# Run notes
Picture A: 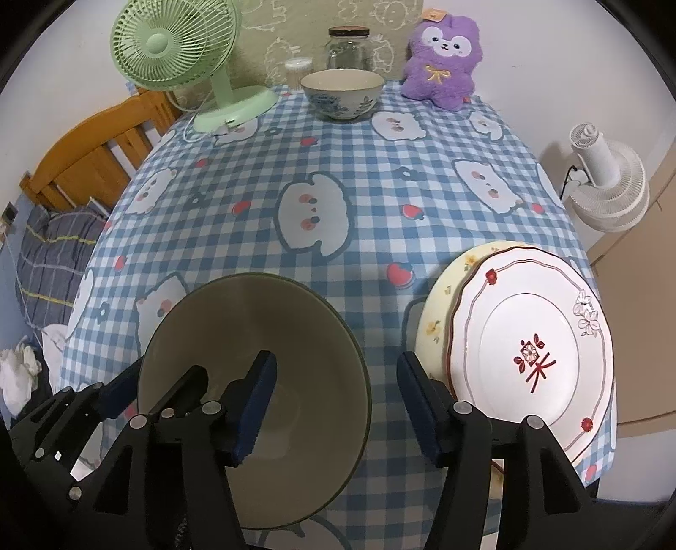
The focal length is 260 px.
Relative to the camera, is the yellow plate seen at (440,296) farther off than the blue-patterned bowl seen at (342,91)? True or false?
false

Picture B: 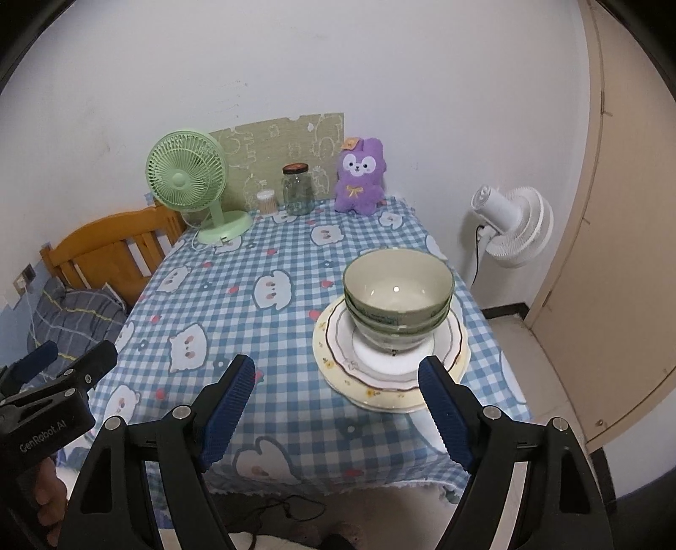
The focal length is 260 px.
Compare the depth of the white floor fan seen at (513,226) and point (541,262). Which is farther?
point (541,262)

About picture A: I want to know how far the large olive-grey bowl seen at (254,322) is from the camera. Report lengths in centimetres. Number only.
13.9

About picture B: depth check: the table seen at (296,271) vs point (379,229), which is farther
point (379,229)

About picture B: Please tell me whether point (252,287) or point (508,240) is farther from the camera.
point (508,240)

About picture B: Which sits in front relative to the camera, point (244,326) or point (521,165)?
point (244,326)

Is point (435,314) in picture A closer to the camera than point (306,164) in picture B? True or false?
true

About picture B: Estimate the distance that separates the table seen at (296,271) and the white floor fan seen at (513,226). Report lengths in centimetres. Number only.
65.7

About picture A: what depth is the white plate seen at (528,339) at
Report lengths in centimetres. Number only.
16.4

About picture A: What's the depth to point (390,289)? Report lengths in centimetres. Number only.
21.7

